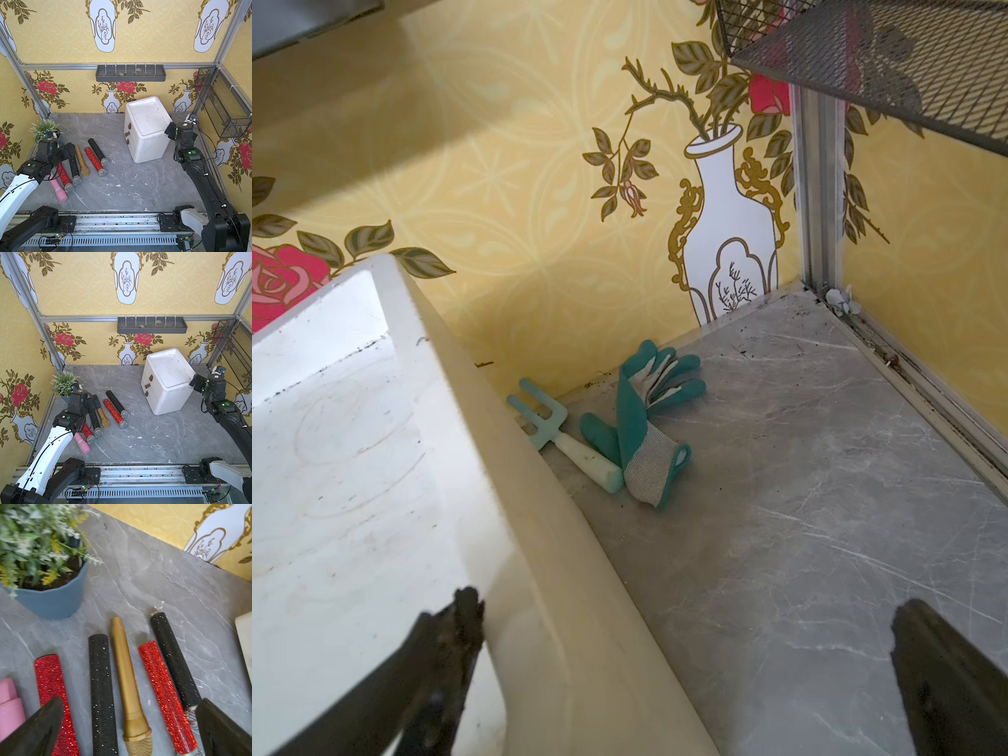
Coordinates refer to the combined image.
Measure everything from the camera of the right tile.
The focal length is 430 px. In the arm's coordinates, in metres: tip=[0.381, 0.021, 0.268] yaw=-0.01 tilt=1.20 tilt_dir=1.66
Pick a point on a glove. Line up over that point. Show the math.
Glove: pixel (638, 420)
Spot straight below the gripper: (776, 730)
Offset right in the picture ≈ -0.104 m
Offset up in the picture ≈ 0.235 m
Picture right, in the arm's axes = (cos(yaw), sin(yaw)) = (cos(-0.01), sin(-0.01)) = (1.000, -0.010)
Picture up, in the arm's axes = (-sin(yaw), cos(yaw)) = (0.010, 1.000)
Move = offset right × picture right + offset up × picture up = -0.104 × (1.000, -0.010) + 0.235 × (0.010, 1.000) = (-0.102, 0.236) m
New position = tip + move = (0.381, 0.021) + (-0.102, 0.236) = (0.279, 0.257) m
Distance to move = √((-0.102)² + 0.236²) = 0.257 m
Lined up already (within 0.02 m)? 0.257 ≥ 0.02, so no
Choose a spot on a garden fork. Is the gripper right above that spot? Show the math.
Garden fork: pixel (567, 440)
Spot straight below the gripper: (776, 730)
Offset right in the picture ≈ -0.193 m
Offset up in the picture ≈ 0.238 m
Picture right, in the arm's axes = (cos(yaw), sin(yaw)) = (cos(-0.01), sin(-0.01)) = (1.000, -0.010)
Picture up, in the arm's axes = (-sin(yaw), cos(yaw)) = (0.010, 1.000)
Move = offset right × picture right + offset up × picture up = -0.193 × (1.000, -0.010) + 0.238 × (0.010, 1.000) = (-0.191, 0.240) m
New position = tip + move = (0.381, 0.021) + (-0.191, 0.240) = (0.190, 0.261) m
Distance to move = √((-0.191)² + 0.240²) = 0.307 m
Lined up (within 0.02 m)? 0.307 ≥ 0.02, so no
